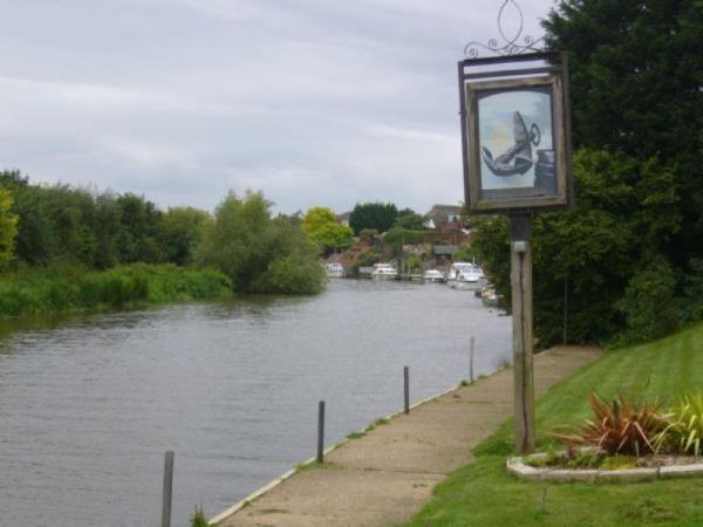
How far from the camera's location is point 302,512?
40.6ft

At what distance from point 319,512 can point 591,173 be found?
2574cm

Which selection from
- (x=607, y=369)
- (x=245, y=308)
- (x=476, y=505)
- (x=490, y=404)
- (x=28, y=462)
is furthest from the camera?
(x=245, y=308)

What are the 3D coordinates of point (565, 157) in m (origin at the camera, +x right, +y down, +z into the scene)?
(2.54, -1.26, 13.31)

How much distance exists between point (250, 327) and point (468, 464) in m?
38.8

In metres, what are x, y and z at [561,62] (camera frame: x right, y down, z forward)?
(2.50, -2.39, 13.32)

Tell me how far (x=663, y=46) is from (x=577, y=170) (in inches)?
190

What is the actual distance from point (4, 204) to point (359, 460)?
52494mm

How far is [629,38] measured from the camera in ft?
122

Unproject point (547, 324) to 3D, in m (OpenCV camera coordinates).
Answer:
(6.85, 2.15, 39.06)

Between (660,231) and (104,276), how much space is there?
43.8m

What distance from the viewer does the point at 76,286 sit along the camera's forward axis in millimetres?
66062

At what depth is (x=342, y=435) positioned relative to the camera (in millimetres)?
21453

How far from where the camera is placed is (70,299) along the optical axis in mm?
64312

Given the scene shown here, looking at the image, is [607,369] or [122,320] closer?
[607,369]

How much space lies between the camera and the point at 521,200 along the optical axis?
13.4 m

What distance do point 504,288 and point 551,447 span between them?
88.6ft

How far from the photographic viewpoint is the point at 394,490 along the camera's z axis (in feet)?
44.4

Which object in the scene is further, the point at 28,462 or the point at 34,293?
the point at 34,293

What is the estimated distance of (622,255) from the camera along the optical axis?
1437 inches

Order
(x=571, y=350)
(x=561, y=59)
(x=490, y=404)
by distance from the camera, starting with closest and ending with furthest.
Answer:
(x=561, y=59), (x=490, y=404), (x=571, y=350)

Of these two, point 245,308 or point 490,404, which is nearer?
point 490,404

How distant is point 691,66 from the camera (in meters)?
35.4
